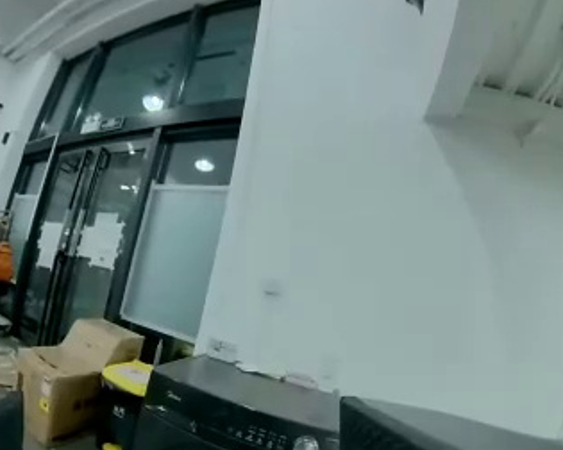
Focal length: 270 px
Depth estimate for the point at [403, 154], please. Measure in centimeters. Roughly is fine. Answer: 166 centimeters.
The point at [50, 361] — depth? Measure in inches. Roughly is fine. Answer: Around 41 inches.
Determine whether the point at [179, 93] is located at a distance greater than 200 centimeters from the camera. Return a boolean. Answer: True
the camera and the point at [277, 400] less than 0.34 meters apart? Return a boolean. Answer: False
